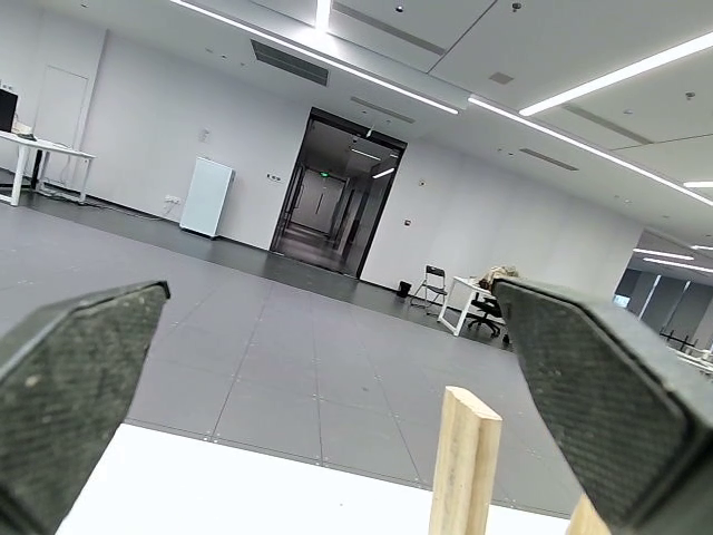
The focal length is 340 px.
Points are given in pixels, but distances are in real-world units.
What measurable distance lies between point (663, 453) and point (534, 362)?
31 millimetres

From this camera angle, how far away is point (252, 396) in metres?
1.834

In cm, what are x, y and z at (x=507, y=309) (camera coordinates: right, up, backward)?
(4.2, -0.9, -8.9)

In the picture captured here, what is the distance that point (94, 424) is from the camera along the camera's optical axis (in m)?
0.068

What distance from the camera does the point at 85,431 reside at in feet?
0.213

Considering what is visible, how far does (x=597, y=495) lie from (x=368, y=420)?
2068 mm

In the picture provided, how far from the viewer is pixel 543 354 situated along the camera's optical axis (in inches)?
2.95

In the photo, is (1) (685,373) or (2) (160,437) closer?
(1) (685,373)

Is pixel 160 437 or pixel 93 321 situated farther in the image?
pixel 160 437

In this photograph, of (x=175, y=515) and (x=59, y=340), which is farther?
(x=175, y=515)

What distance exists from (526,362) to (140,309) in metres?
0.095

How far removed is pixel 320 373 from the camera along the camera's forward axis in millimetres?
2319

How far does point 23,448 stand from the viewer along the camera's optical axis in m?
0.052

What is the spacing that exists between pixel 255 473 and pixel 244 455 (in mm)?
29

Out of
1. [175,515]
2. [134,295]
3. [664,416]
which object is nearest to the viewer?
[664,416]

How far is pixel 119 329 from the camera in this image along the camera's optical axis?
76 millimetres

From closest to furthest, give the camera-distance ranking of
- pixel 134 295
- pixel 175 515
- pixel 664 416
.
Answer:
pixel 664 416, pixel 134 295, pixel 175 515

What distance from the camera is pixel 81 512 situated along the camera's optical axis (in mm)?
289

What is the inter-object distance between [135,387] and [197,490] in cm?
34.0

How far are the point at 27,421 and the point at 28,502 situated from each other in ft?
0.047

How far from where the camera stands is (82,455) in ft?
0.212

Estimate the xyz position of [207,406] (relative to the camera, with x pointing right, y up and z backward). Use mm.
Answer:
(-687, -631, -1648)

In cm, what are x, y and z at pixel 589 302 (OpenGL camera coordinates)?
(4.7, -0.5, -6.6)
